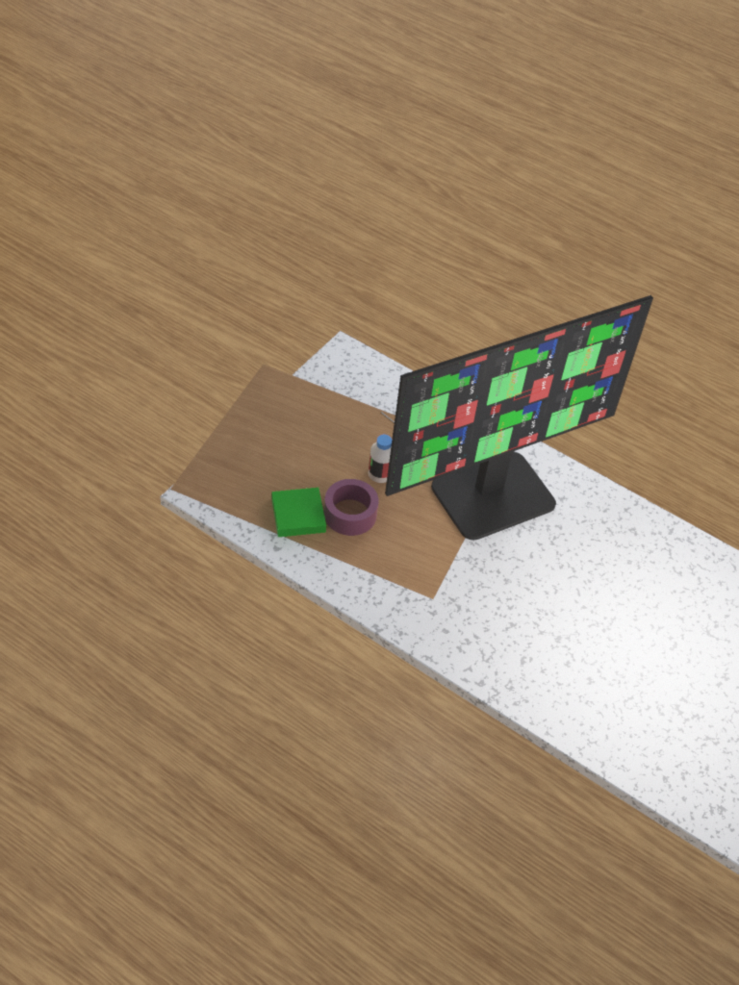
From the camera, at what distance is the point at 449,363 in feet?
7.095

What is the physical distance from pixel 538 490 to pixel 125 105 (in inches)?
119.02

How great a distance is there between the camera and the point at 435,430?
2293mm

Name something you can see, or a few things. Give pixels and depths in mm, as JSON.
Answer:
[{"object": "box", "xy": [298, 512], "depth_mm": 2483}, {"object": "bottle", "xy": [380, 459], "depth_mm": 2521}]

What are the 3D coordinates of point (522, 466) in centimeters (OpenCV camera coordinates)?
(31.8, -5.5, 262.1)

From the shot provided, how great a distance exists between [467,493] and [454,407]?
33.8cm

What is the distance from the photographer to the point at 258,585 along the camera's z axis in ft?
11.528

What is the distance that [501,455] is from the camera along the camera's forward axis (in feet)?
8.093

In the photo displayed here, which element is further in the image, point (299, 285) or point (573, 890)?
point (299, 285)

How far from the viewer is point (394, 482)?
2.356m

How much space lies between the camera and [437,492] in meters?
2.559

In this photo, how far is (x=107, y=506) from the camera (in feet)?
11.968

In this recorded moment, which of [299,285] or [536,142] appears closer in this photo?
[299,285]

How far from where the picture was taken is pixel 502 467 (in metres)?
2.520

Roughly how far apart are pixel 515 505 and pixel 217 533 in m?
0.602

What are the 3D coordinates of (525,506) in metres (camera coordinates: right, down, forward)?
(0.318, 0.028, 2.553)

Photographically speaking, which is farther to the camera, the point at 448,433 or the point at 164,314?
the point at 164,314

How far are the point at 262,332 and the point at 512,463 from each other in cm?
171.8
